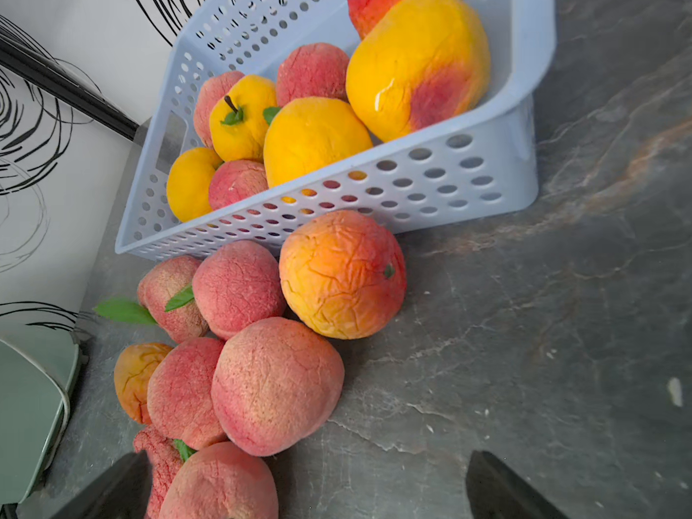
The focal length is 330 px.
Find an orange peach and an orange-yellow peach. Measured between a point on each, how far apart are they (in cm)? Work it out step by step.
Orange peach: pixel (225, 486), depth ≈ 17.9 cm
Orange-yellow peach: pixel (343, 281), depth ≈ 15.3 cm
Difference in the image plane ≈ 12.0 cm
Depth difference = 17.9 - 15.3 = 2.6 cm
Total distance = sqrt(difference in the image plane^2 + depth difference^2) = sqrt(12.0^2 + 2.6^2) = 12.3 cm
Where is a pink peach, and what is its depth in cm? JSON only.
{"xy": [238, 294], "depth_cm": 21.1}
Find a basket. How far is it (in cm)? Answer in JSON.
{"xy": [455, 172], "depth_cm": 13.9}
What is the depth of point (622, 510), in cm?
11.7
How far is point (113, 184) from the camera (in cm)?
74.6
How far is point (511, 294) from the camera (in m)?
0.159
